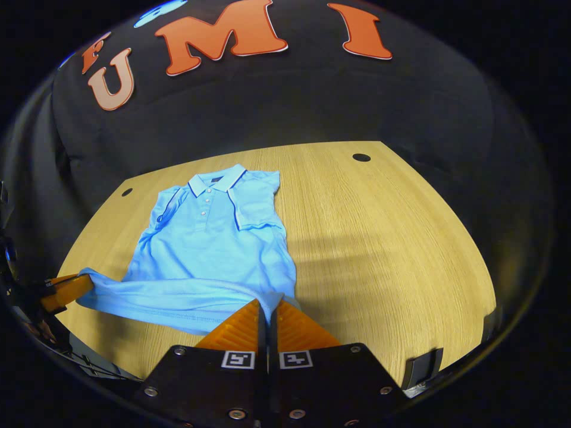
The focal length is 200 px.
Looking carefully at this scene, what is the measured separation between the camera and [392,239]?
0.280 m

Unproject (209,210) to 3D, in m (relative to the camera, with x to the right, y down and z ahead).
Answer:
(-0.157, -0.010, 0.377)

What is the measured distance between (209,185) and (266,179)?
14.7 centimetres

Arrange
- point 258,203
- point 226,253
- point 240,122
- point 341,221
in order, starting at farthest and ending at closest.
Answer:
point 240,122
point 258,203
point 341,221
point 226,253

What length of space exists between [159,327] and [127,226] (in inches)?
13.21

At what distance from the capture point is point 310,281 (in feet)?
0.803

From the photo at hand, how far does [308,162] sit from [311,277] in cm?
35.9

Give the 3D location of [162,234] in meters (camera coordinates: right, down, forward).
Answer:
(-0.247, 0.046, 0.326)

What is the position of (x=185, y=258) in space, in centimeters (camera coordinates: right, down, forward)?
(-16.6, 8.4, 28.1)

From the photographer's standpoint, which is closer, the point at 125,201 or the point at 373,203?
the point at 373,203

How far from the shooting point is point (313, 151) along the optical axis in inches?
21.57

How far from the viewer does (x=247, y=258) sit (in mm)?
277

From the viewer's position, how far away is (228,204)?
38.4 centimetres

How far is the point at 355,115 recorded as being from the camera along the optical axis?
49.3 cm

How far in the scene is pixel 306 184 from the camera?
419 millimetres

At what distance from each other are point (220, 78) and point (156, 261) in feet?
1.770

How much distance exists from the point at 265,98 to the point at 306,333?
58.0cm

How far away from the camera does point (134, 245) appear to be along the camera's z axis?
317 millimetres

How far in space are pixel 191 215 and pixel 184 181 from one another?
21.3cm

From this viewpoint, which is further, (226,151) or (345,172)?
(226,151)

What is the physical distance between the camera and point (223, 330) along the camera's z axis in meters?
0.087

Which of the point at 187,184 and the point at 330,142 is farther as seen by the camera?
the point at 330,142

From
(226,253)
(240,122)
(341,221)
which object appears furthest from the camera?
(240,122)
